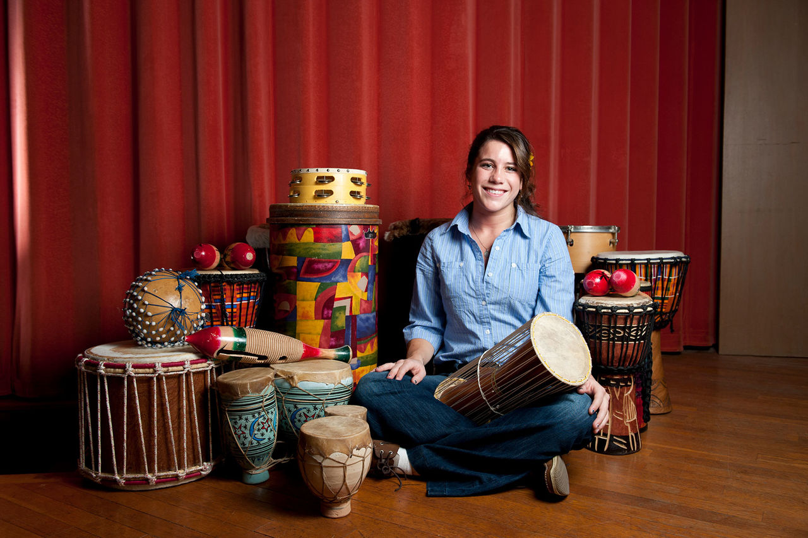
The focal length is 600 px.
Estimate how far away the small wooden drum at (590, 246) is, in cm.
296.9
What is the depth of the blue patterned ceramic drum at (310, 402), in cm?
201.8
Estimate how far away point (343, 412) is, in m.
1.877
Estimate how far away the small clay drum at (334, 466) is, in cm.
163.2
